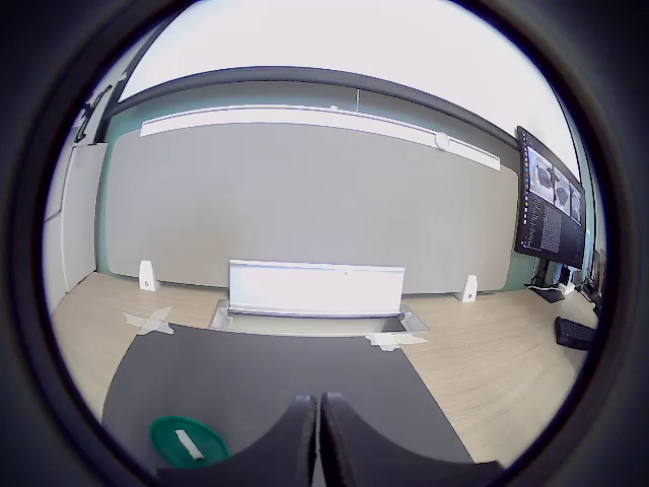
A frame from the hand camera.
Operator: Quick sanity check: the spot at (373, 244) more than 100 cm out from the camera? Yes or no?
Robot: No
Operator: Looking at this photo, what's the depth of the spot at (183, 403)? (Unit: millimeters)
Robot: I'd say 210 mm.
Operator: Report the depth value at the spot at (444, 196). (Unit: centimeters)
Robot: Looks like 50.1 cm.
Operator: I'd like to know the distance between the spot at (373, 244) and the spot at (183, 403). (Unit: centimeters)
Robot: Around 41.7 cm, point to point.
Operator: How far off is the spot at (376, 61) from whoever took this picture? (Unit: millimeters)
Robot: The spot at (376, 61) sits about 404 mm away.
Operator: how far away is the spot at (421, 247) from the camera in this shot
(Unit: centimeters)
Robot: Maybe 52.4 cm.
